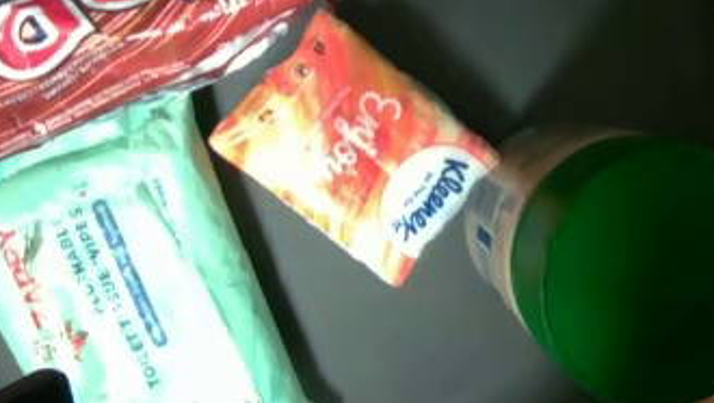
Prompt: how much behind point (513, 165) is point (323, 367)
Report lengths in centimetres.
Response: 4.3 centimeters

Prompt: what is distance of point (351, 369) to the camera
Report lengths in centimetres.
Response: 24.8 centimeters

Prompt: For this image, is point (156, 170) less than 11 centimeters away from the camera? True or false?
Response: False

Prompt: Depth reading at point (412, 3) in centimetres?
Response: 22.6 centimeters

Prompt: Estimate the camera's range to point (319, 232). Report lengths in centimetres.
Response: 24.0 centimeters

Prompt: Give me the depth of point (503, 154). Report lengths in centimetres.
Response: 21.9 centimeters

